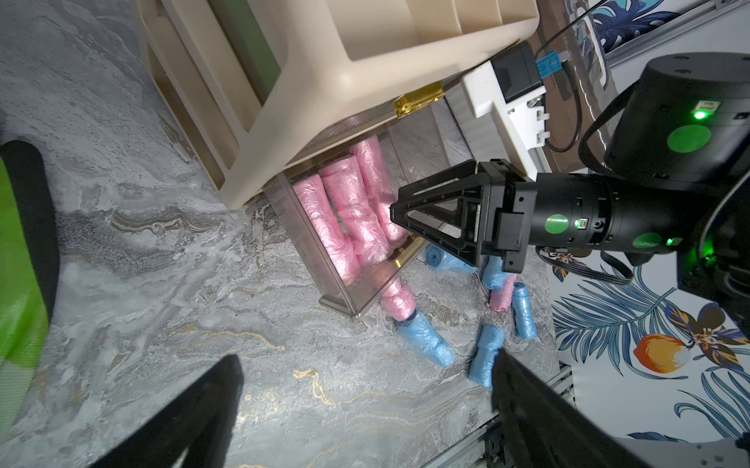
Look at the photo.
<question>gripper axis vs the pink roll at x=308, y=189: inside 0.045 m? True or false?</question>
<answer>false</answer>
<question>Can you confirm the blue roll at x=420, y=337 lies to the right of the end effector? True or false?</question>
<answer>true</answer>
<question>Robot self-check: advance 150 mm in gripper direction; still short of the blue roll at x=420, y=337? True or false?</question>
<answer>true</answer>
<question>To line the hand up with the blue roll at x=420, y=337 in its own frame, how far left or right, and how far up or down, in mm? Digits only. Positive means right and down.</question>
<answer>(74, 222)</answer>
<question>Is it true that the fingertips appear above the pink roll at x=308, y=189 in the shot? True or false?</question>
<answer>false</answer>
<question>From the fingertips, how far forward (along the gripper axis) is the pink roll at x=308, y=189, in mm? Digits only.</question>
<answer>175</answer>
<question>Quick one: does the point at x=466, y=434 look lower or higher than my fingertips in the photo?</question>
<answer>lower</answer>
